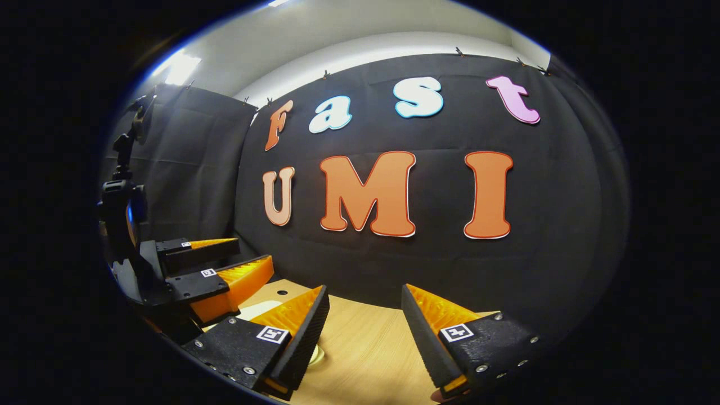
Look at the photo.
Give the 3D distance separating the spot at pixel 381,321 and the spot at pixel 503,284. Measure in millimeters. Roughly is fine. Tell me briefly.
~461 mm

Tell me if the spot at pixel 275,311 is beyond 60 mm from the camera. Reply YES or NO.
YES

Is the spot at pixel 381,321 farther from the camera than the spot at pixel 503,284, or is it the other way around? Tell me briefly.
That would be the spot at pixel 381,321.

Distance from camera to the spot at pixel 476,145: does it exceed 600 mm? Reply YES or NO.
NO

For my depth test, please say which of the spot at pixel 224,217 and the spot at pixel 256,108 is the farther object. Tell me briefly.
The spot at pixel 256,108 is more distant.

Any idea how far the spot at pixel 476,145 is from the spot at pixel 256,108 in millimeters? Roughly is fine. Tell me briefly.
About 1494 mm apart.

